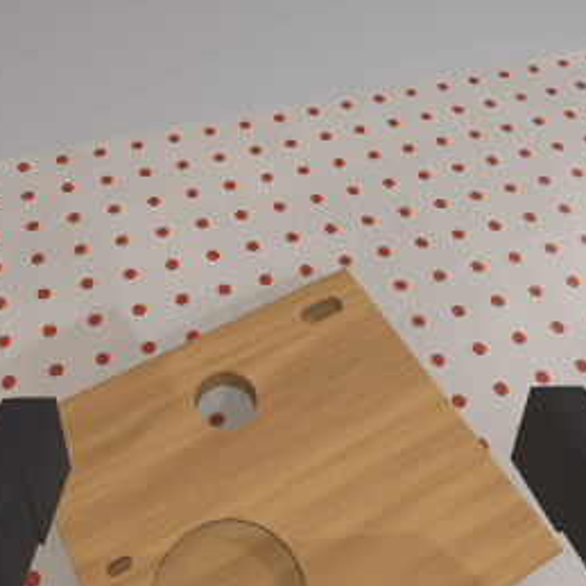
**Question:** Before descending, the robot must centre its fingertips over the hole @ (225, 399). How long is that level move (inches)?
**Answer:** 1.9

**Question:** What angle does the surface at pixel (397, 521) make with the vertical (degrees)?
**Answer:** 90

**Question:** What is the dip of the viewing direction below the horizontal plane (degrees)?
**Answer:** 57

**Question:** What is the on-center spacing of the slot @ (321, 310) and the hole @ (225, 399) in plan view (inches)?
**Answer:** 2.2

